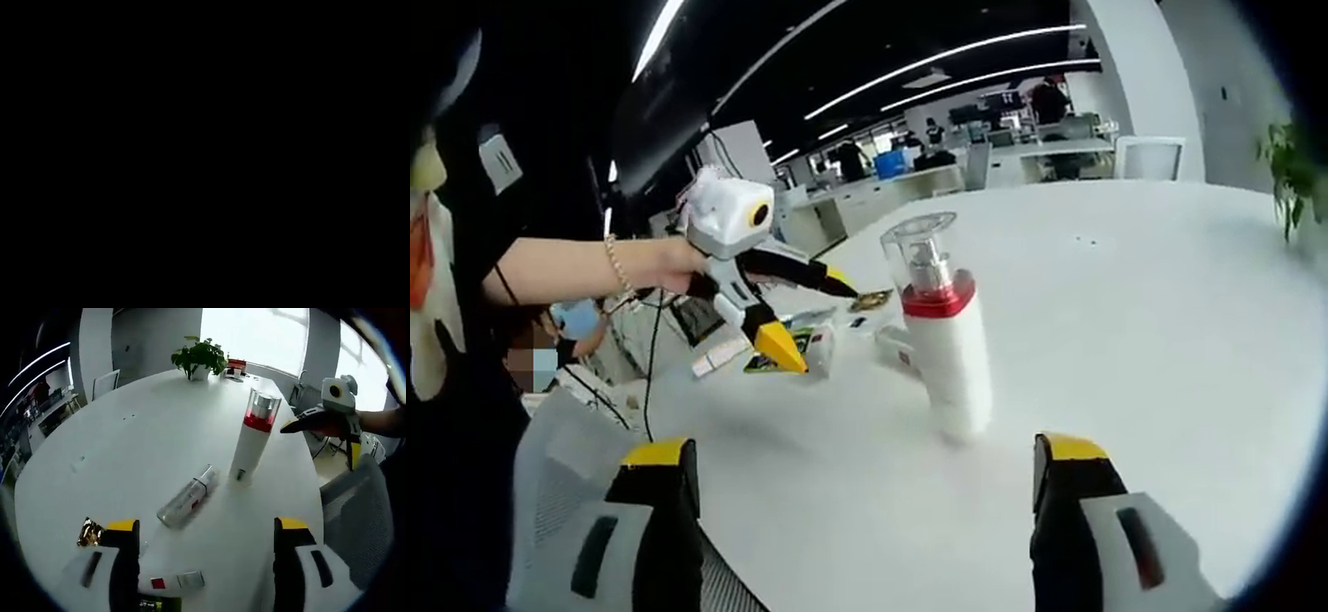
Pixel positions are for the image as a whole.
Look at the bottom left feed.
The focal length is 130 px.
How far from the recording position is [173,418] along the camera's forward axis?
0.393 metres

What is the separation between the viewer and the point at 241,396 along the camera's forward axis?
1.986 ft

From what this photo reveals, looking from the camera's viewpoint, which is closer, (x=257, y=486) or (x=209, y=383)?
(x=257, y=486)

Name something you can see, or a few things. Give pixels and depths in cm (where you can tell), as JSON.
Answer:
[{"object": "mesh chair", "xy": [359, 516]}, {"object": "clear bottle", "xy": [188, 498]}, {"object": "gold sachet", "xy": [88, 532]}, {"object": "tall white pump bottle", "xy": [252, 441], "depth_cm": 16.6}, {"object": "white table", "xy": [127, 435], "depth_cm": 32.5}, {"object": "small tube", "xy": [169, 582]}]

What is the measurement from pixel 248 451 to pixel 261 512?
0.359 ft

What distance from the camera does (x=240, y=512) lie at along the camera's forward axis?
19.9 centimetres

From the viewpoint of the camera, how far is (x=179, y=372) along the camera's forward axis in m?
1.091

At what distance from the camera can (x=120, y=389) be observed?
70.7cm

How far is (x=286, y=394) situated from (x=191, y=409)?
217.7 cm

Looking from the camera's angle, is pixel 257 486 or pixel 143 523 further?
pixel 257 486

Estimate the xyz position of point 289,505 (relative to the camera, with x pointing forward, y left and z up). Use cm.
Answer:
(20.6, -15.8, -8.7)

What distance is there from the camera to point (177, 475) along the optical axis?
244 mm

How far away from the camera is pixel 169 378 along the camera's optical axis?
2.814 ft

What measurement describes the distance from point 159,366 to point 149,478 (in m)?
2.816

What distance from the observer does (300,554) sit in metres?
0.043

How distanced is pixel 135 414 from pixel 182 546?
0.434m

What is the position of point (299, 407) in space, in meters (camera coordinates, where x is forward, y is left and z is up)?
(1.179, -1.095, 0.607)

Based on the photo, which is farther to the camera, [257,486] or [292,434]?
[292,434]
